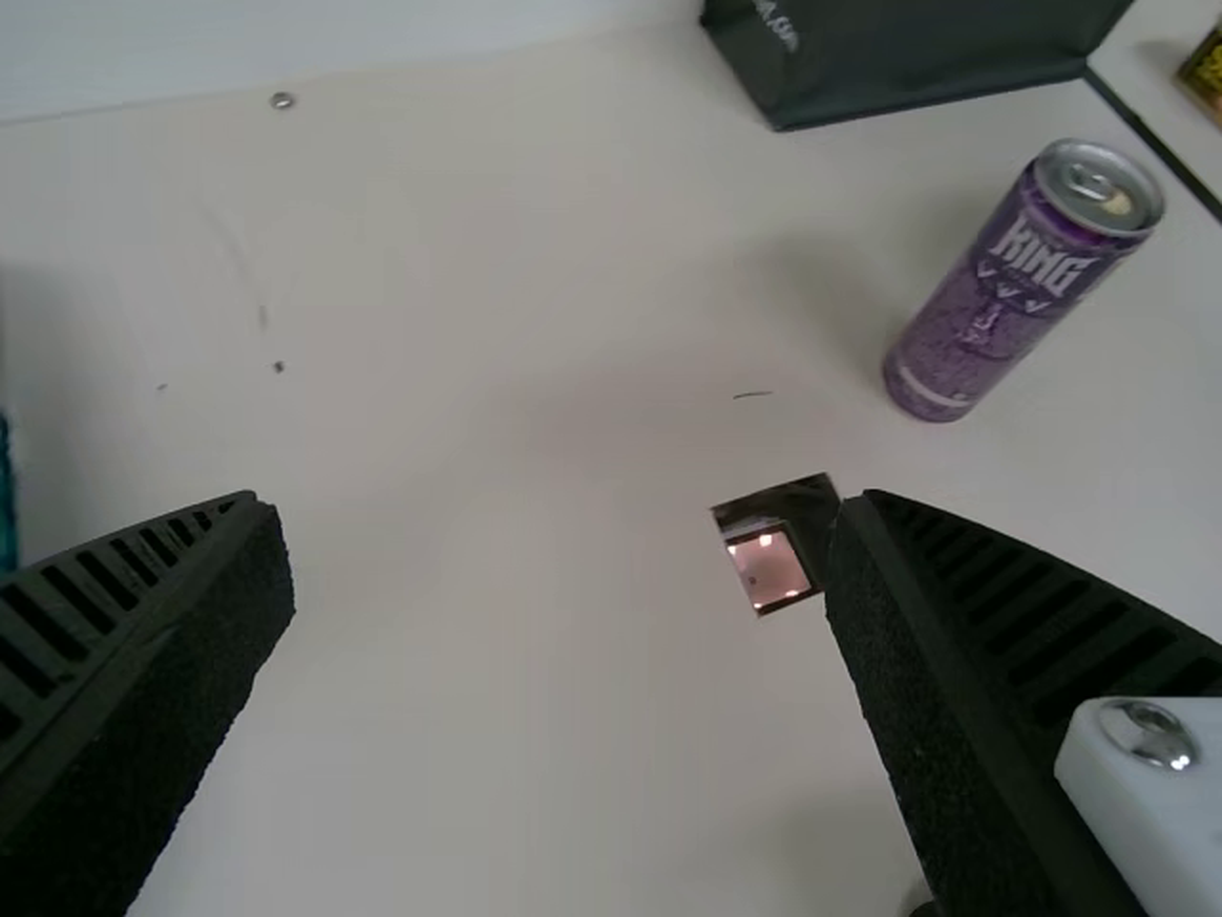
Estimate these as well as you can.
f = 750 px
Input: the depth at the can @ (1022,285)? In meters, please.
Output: 0.323 m
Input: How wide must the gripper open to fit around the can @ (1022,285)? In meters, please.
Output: 0.054 m
